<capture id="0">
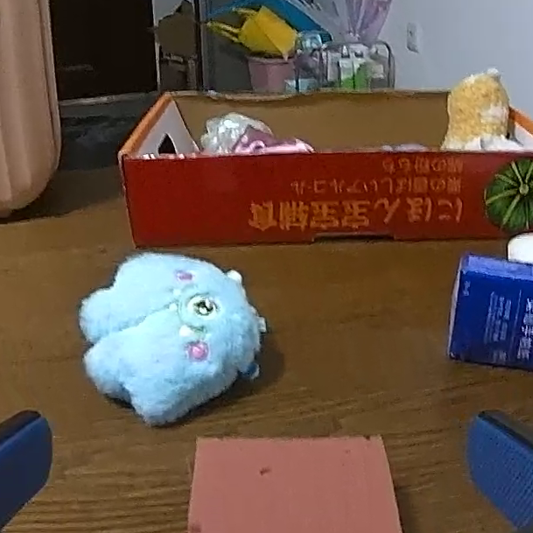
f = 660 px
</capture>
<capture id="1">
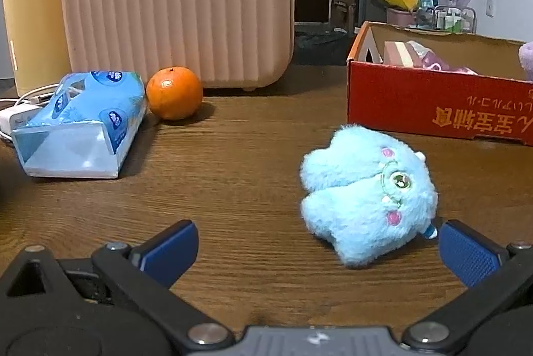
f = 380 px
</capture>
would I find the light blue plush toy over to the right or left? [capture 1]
right

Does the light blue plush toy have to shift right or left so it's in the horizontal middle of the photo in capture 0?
right

